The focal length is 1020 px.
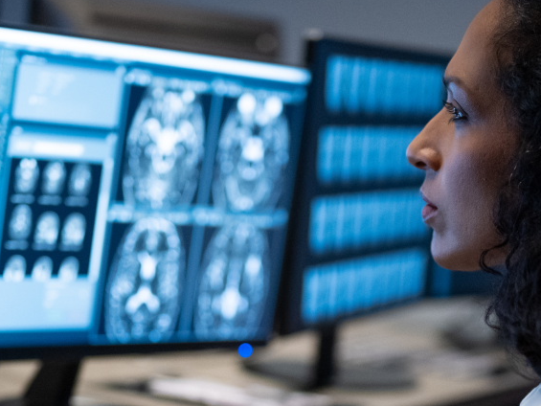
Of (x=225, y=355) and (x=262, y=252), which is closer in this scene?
(x=262, y=252)

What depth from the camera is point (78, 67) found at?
1.24m

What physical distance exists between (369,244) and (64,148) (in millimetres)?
720

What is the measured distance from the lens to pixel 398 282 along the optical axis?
193 centimetres

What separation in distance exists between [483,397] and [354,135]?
524 mm

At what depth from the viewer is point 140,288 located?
1.38 metres

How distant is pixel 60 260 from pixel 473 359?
1059mm

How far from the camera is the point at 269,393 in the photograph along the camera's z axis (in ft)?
5.33

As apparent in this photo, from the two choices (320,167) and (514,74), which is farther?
(320,167)

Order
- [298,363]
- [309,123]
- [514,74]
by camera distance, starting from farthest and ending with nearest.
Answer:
[298,363] → [309,123] → [514,74]

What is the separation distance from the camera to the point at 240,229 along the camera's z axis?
1.50 m

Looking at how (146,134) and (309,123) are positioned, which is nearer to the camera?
(146,134)

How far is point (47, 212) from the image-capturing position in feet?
4.11

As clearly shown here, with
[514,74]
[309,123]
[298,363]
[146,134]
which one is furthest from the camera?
[298,363]

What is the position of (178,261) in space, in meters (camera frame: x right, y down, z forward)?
(-0.13, 0.08, 1.42)

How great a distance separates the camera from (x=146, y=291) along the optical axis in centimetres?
139

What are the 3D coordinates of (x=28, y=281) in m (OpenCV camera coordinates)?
(-0.30, 0.10, 1.26)

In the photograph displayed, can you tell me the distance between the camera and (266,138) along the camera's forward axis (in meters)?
1.51

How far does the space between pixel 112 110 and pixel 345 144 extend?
1.69 feet

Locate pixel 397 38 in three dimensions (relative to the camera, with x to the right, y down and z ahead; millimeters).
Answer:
(406, -523, 3237)

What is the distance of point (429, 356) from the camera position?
2068 millimetres

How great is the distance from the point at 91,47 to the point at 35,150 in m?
0.14

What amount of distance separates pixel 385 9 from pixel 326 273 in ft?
5.76
